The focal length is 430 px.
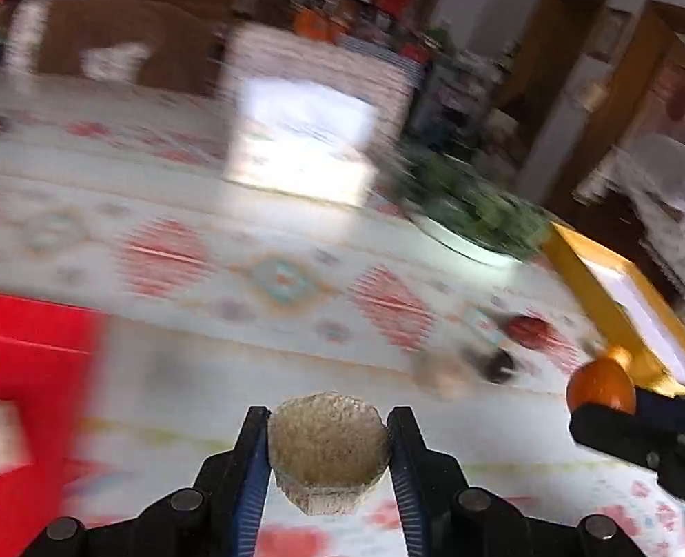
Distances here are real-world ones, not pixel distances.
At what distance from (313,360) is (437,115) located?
4.03m

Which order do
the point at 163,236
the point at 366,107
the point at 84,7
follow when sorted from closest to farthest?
the point at 163,236 → the point at 366,107 → the point at 84,7

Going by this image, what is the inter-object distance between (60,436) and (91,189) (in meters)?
0.24

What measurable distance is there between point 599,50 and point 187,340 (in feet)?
11.11

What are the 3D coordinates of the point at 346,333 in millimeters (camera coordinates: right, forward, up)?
(3, 295, -39)

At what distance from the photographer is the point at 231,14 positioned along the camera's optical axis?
298.5 cm

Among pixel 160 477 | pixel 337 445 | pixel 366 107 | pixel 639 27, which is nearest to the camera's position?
pixel 337 445

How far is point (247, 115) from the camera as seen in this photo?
394mm

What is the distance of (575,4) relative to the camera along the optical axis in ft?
8.88

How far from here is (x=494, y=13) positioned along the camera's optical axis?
381.4 cm

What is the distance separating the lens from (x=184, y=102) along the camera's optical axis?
0.58 meters

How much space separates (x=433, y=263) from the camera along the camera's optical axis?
42.9cm

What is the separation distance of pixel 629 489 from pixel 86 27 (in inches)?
43.59

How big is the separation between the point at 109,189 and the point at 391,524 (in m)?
0.34

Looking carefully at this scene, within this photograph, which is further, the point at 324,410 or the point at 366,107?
the point at 366,107

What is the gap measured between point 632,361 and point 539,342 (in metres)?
0.17

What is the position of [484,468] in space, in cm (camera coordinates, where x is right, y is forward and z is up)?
(9.1, 24.0, -11.9)

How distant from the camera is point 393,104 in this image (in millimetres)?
934

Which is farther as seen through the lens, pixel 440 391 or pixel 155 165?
pixel 155 165

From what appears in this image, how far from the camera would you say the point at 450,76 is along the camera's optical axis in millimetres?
3639

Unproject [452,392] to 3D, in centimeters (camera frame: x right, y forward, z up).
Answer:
(7.8, 28.3, -7.9)

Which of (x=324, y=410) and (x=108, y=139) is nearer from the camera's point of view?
(x=324, y=410)

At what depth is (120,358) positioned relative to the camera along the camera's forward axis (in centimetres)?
21.0
